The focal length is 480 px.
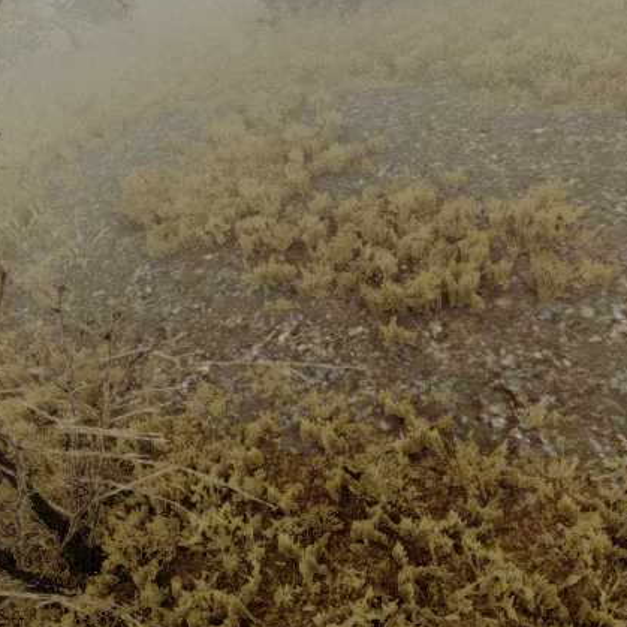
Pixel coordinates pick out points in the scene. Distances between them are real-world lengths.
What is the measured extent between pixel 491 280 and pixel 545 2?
13.8m

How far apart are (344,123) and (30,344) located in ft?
30.3

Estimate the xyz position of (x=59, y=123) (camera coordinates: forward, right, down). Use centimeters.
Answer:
(1643, -886, -651)

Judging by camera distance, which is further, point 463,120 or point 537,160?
point 463,120

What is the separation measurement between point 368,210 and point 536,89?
609 cm

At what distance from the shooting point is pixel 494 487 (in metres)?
4.73

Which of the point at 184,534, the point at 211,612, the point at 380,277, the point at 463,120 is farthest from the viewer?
the point at 463,120

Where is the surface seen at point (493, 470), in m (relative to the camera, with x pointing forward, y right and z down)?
(4.55, 1.64, 1.48)

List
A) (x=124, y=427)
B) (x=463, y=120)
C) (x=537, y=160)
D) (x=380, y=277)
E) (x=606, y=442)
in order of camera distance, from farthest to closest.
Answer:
(x=463, y=120) > (x=537, y=160) > (x=380, y=277) > (x=124, y=427) > (x=606, y=442)

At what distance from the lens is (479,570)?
13.2ft

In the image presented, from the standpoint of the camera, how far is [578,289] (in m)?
6.91

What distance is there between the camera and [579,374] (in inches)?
228

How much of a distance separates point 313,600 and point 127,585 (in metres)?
1.90

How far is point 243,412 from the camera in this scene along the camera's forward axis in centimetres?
598

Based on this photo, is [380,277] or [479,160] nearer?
[380,277]

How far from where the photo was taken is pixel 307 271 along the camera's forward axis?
7542mm

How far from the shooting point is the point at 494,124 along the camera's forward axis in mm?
11246

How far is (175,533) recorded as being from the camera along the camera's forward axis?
463cm

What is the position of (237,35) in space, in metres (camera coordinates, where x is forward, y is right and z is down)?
(20.99, -3.32, -11.34)

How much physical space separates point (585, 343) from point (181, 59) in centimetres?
1998

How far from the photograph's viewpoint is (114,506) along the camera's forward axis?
4.77 m

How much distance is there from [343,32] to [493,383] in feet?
53.0

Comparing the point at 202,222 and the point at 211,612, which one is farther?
the point at 202,222
